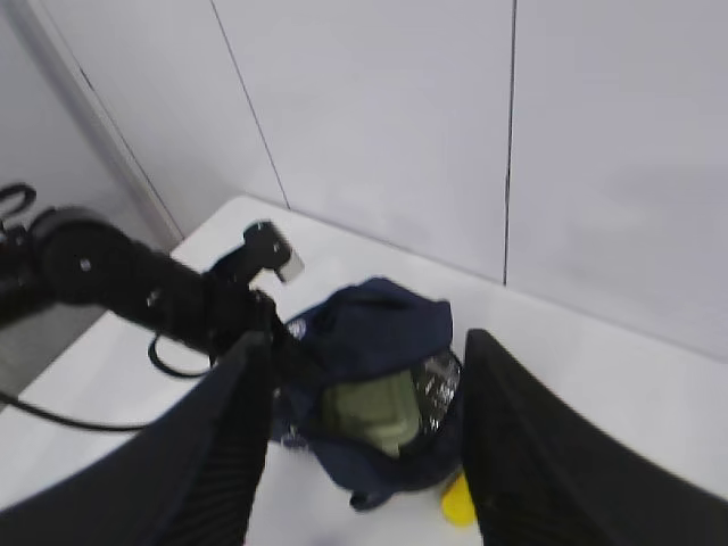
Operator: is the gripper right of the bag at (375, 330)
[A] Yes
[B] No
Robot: B
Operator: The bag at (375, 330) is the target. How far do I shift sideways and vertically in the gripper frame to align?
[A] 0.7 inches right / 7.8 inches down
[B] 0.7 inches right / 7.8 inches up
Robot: A
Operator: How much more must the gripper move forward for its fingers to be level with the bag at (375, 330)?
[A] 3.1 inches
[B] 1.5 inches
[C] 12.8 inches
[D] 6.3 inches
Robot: C
